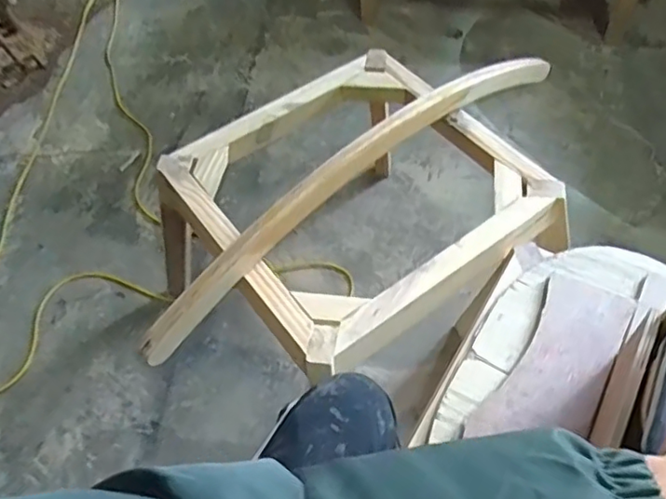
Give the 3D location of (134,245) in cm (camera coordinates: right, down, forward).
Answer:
(-45.3, -0.9, 137.6)

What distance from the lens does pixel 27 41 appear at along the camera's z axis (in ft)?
6.537

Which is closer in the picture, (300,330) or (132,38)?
(300,330)

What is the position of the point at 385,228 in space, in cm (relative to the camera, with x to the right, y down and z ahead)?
(11.7, -4.7, 132.1)

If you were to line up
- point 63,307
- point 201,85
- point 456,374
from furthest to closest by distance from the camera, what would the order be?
point 201,85 > point 63,307 > point 456,374

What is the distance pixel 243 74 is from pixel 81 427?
1077 millimetres

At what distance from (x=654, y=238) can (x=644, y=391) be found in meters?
0.864

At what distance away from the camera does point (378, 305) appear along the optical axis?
2.473 feet

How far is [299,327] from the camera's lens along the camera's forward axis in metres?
0.741

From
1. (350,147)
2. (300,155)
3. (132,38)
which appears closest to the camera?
(350,147)

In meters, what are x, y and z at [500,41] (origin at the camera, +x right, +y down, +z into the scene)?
(0.493, -0.612, 1.721)

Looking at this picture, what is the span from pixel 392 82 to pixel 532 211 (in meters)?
0.339

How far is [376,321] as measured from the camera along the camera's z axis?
747 mm

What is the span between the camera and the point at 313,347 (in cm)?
72.4

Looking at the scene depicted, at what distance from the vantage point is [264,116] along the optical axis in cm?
99.2

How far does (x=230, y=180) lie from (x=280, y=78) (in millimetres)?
392

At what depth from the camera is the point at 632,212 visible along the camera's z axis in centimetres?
131.2

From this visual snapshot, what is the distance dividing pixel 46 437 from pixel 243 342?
388mm

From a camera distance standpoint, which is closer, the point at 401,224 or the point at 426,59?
the point at 401,224

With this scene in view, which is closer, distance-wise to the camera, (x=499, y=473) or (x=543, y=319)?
(x=499, y=473)

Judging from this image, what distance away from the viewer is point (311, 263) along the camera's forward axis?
4.215 feet

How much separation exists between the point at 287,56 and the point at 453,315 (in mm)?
1017

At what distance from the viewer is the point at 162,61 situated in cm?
191.7
